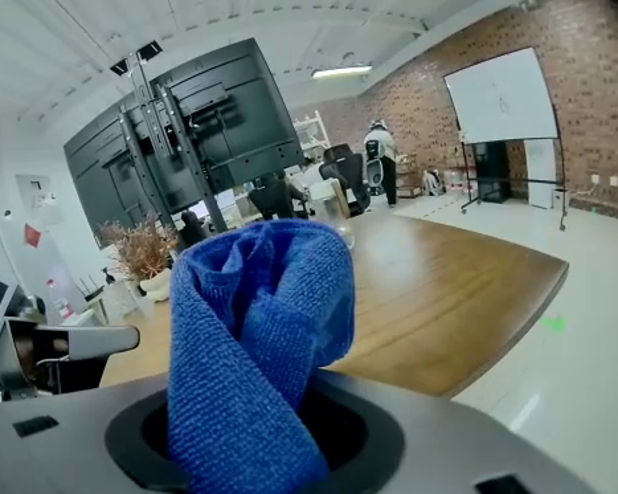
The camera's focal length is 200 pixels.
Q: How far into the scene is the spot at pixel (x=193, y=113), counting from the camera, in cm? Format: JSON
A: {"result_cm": 64.9}
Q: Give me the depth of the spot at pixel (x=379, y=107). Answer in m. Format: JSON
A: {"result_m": 3.764}
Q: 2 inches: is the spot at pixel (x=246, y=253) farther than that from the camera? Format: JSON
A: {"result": true}
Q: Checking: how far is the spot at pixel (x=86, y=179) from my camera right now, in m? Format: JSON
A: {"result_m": 0.632}
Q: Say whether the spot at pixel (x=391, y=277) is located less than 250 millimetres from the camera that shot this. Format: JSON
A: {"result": false}
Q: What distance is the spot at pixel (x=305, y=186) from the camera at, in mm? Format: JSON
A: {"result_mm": 2576}
